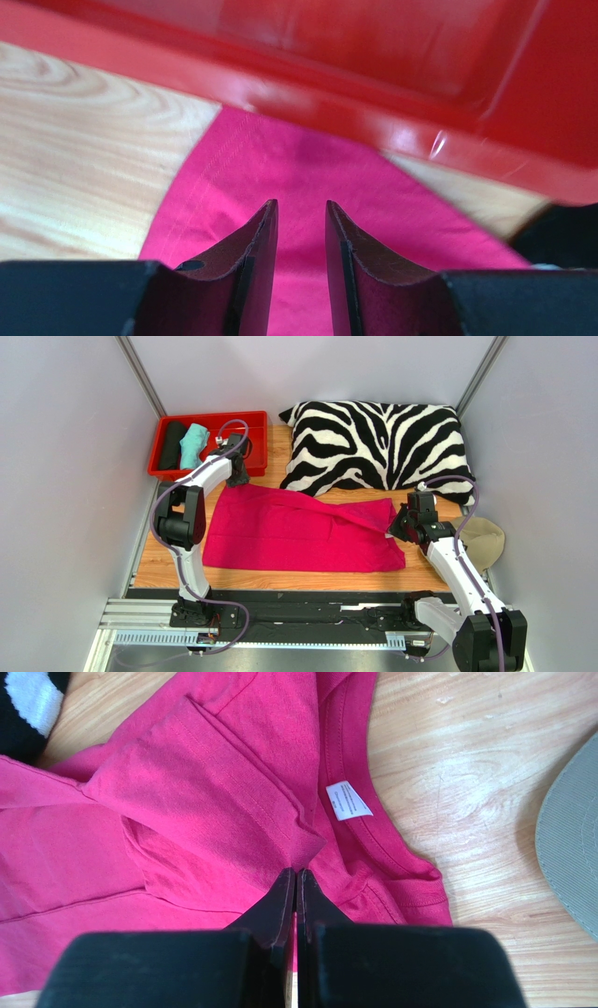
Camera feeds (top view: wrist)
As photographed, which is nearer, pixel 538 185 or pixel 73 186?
pixel 538 185

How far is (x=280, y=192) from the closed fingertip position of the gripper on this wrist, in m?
0.048

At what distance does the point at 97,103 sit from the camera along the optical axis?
180mm

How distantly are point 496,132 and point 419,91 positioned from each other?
45 mm

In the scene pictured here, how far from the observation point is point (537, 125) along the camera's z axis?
140 millimetres

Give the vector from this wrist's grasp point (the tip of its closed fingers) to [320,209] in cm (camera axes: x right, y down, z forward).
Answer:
(1.2, 0.6, 4.9)

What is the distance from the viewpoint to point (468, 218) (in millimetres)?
197

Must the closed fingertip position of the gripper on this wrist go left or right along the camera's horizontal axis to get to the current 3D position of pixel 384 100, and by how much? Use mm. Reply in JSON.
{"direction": "right", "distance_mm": 44}

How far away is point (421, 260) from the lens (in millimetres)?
206

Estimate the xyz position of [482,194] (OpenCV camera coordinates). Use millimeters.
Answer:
(113, 15, 191)

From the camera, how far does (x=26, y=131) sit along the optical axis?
18.7cm

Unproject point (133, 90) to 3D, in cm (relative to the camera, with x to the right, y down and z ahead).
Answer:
(-10.0, -4.7, 17.7)

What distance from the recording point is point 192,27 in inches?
6.48

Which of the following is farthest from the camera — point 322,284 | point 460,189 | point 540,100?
point 322,284

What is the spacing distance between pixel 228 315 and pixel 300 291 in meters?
0.173

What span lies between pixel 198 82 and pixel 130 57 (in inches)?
0.90

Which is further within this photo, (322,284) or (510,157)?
(322,284)

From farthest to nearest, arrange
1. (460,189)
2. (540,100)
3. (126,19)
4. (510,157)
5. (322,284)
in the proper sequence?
(322,284) → (460,189) → (126,19) → (540,100) → (510,157)

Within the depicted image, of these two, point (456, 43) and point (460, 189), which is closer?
point (456, 43)

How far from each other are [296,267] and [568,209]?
17.4 cm

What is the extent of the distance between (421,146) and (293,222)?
0.383 feet

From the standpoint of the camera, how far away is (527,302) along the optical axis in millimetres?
31

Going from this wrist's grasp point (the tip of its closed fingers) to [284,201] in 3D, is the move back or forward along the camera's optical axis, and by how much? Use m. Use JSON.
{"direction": "forward", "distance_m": 0.047}

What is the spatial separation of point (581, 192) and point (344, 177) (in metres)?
0.111

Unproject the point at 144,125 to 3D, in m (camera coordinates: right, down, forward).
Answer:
(-0.097, -0.027, 0.183)

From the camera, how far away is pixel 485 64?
0.535 ft

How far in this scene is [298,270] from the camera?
0.697 ft
